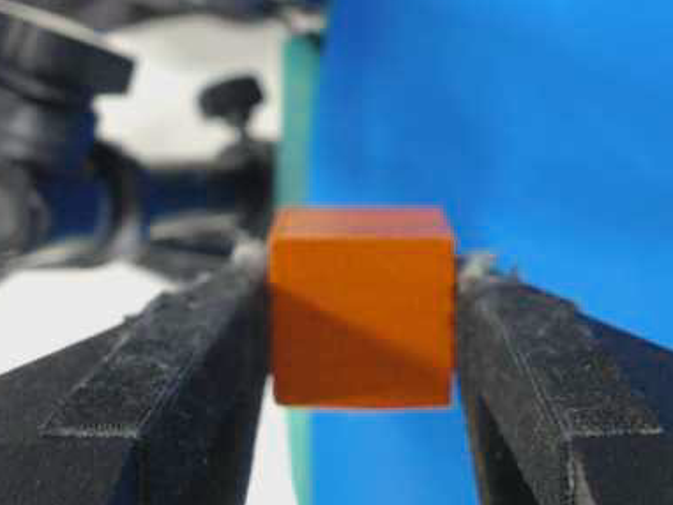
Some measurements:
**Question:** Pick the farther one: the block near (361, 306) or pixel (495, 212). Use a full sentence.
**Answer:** Of the block near (361, 306) and pixel (495, 212), the camera is farther from pixel (495, 212).

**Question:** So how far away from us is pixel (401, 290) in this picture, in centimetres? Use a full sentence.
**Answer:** The depth of pixel (401, 290) is 15.4 cm.

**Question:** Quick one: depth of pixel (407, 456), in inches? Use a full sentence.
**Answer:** The estimated depth of pixel (407, 456) from the camera is 15.8 in.

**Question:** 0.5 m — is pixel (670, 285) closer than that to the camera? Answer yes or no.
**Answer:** yes

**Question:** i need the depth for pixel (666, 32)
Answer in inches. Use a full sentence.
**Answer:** The distance between the lens and pixel (666, 32) is 14.8 in.

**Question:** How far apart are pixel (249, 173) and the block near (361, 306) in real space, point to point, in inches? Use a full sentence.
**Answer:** The distance separating pixel (249, 173) and the block near (361, 306) is roughly 10.5 in.

